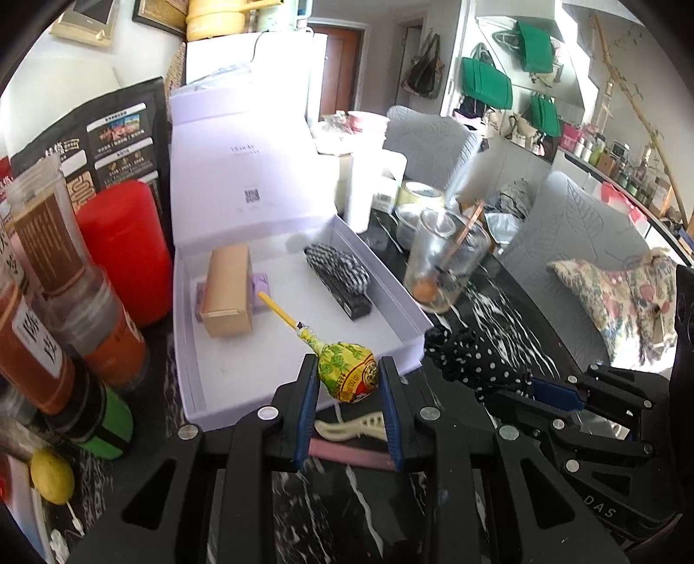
which nearer the point at (286, 214) vs the point at (534, 149)	The point at (286, 214).
farthest of the point at (552, 270) and the point at (208, 327)	The point at (552, 270).
the point at (495, 182) z distance from camera	1.964m.
greater camera distance (the point at (200, 351), the point at (325, 253))	The point at (325, 253).
Distance (the point at (286, 214), the point at (495, 182))	2.337m.
